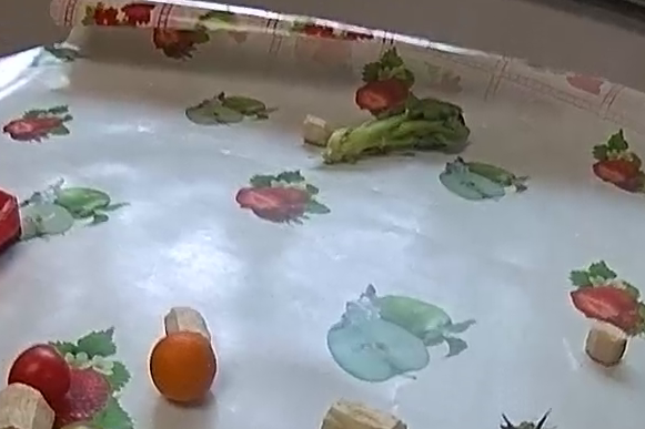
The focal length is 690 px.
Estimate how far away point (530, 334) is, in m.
0.439
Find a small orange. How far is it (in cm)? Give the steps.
Location: (180, 365)
Opposite edges: (183, 330), (183, 404)
Apparent size = 404 − 330 = 74 px
Physical size ≈ 3.7 cm
Distance = focal length × physical size / apparent size = 690 × 3.7 / 74 = 34.5 cm
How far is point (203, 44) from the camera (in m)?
0.747
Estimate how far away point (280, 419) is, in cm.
33.5
